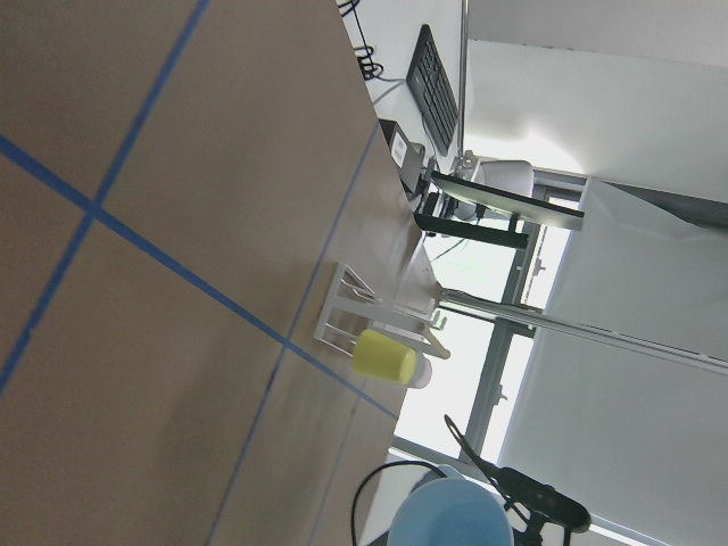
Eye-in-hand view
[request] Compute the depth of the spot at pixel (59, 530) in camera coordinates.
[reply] 39.8 centimetres
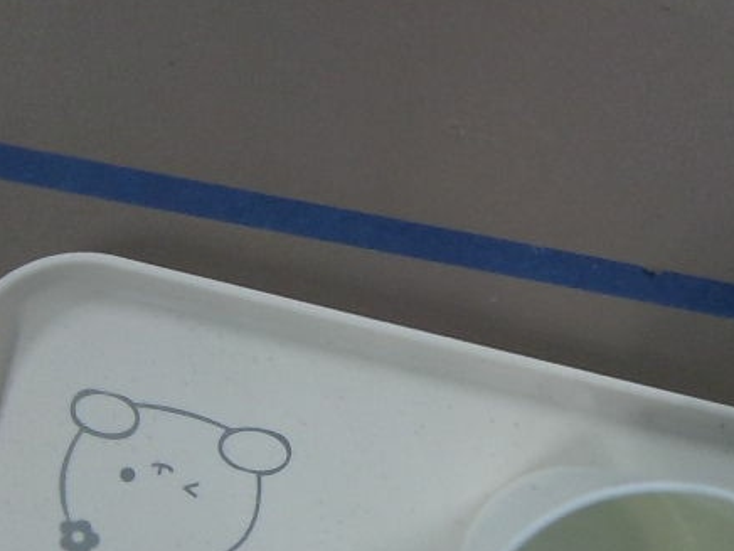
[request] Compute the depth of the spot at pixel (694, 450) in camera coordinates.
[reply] 20.5 centimetres
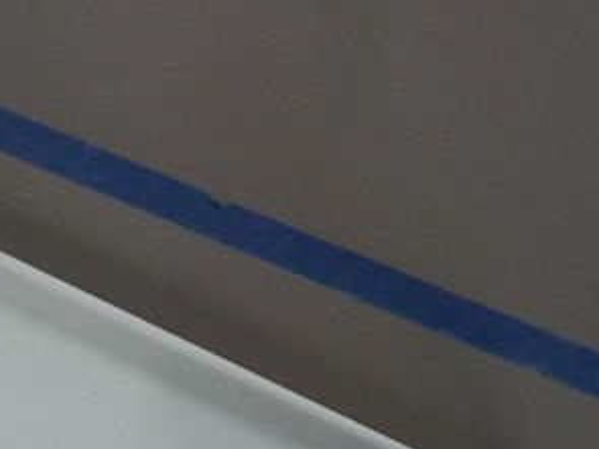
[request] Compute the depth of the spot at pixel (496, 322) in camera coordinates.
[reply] 22.3 centimetres
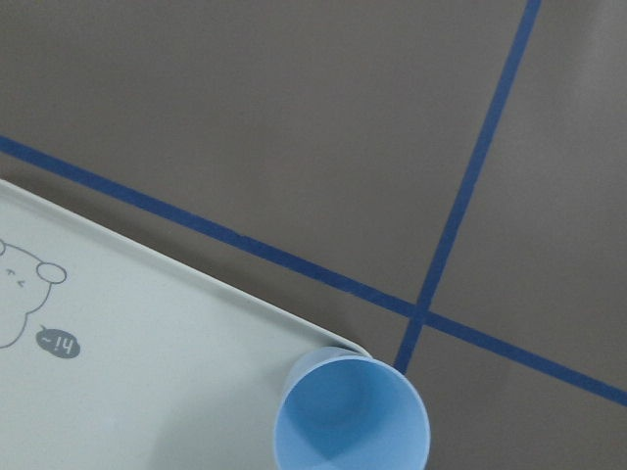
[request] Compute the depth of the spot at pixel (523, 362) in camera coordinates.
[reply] 31.7 centimetres
